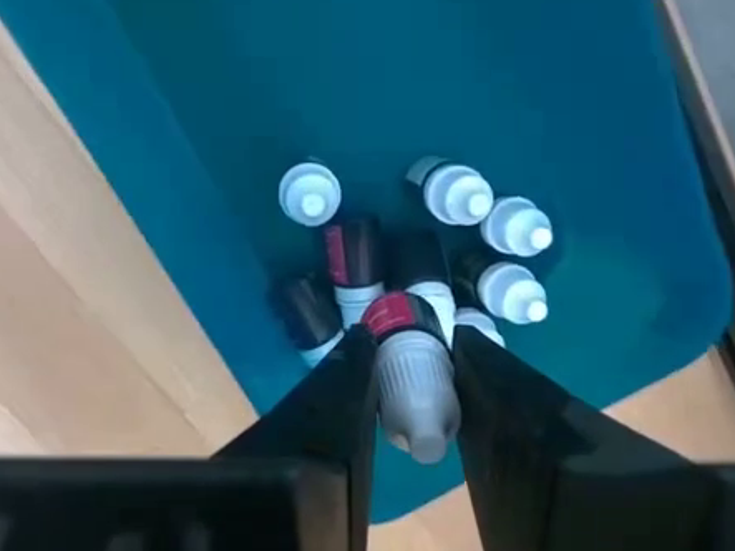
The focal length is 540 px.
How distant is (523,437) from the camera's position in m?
0.068

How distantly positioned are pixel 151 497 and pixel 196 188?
0.495ft

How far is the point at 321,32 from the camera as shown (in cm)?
16.7

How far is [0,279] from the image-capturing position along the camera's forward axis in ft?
0.567

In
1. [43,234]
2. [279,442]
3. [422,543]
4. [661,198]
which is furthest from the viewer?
[422,543]

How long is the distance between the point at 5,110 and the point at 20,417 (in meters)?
0.104

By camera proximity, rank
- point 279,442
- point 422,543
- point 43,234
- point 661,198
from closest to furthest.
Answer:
1. point 279,442
2. point 661,198
3. point 43,234
4. point 422,543

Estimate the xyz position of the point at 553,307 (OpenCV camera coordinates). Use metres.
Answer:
(0.055, 0.010, 0.161)

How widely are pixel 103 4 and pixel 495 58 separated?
12.0cm

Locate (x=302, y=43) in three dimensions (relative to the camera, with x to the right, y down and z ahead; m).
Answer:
(-0.020, -0.072, 0.167)

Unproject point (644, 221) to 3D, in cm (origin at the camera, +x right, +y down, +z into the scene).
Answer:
(7.2, -1.4, 14.2)

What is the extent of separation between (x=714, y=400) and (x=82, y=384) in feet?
0.839

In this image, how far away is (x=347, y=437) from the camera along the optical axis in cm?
6.6

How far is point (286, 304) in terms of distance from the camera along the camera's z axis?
0.180m

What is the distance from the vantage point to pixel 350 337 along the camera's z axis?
0.098m

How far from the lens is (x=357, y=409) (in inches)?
2.86

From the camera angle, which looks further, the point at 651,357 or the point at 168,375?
the point at 168,375

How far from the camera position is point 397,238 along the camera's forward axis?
183 mm

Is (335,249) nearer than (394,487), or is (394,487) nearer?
(394,487)

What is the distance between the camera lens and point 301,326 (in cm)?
17.8

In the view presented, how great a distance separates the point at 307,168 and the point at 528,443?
110 millimetres

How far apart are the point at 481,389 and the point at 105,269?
14.3cm

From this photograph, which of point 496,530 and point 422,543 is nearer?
point 496,530
